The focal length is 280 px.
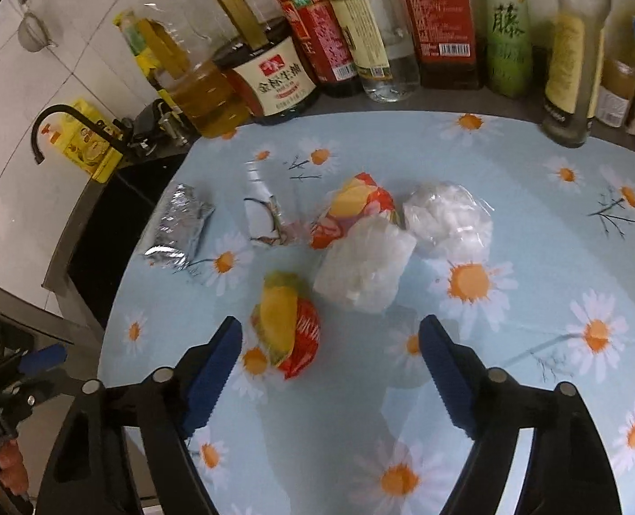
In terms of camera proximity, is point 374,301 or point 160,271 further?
point 160,271

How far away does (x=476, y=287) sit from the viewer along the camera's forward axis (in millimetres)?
153

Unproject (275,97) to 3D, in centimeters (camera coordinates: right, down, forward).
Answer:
(-4.9, -18.0, 27.0)

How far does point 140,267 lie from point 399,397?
328 mm

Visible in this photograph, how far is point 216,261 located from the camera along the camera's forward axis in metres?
0.25

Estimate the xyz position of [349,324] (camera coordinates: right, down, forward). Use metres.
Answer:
(0.021, 0.044, 0.177)

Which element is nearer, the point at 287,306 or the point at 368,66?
the point at 287,306

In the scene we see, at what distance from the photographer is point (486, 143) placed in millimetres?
189

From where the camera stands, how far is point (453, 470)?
0.365 ft

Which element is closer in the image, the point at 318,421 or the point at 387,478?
the point at 387,478

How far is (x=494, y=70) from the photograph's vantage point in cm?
18.2

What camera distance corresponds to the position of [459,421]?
6.6 centimetres

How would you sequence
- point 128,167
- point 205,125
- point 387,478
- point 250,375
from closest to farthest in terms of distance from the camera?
point 387,478
point 250,375
point 205,125
point 128,167

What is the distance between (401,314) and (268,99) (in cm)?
26.3

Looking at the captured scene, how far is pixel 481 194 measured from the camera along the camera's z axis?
175 millimetres

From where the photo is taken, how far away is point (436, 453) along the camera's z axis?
0.12 m

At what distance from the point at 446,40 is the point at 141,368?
45.5cm

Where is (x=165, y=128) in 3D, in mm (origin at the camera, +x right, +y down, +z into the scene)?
(-257, -213, 372)

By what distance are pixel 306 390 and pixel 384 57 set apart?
0.924 feet

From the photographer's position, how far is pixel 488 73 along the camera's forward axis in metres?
0.19

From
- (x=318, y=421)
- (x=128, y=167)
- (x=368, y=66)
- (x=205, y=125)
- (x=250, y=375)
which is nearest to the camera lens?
(x=318, y=421)

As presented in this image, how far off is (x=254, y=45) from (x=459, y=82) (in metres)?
0.21

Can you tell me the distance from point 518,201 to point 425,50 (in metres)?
0.17
